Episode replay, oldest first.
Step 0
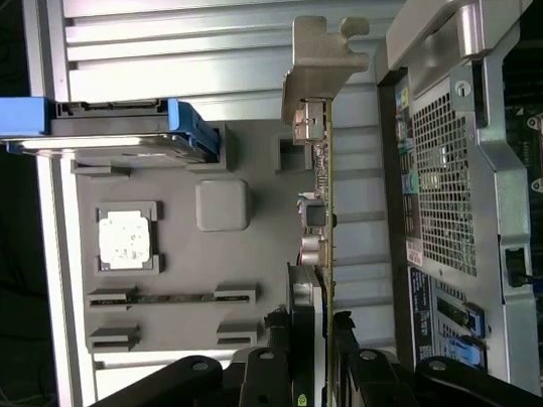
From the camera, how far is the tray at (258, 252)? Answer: around 36.3 cm
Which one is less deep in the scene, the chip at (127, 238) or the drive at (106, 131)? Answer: the drive
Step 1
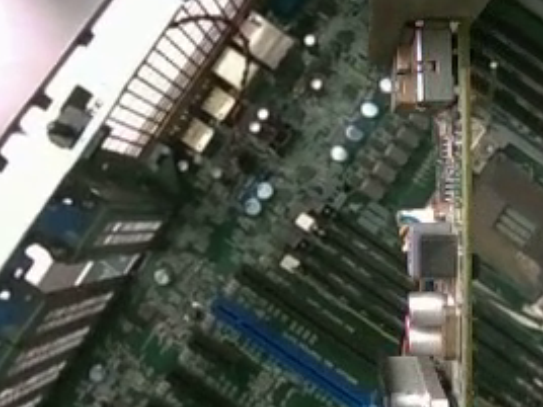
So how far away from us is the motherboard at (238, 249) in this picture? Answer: around 40.2 cm
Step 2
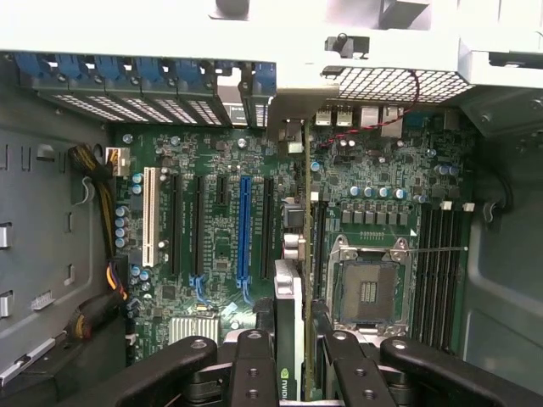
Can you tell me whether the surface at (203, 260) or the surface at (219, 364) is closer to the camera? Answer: the surface at (219, 364)
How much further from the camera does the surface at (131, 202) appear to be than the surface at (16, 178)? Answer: around 10.6 cm
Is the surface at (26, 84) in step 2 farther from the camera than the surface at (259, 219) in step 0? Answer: nope
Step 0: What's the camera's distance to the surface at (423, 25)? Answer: around 23.4 cm
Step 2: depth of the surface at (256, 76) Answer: around 18.1 cm
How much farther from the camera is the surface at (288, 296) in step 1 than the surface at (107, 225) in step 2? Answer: 10.9 cm
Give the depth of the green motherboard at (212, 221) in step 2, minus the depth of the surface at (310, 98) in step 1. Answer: -10.1 cm
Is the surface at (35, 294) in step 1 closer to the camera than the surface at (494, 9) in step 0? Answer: nope
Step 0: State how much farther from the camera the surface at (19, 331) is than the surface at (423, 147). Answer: around 94.5 cm
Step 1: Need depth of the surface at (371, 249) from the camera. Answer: around 39.2 cm
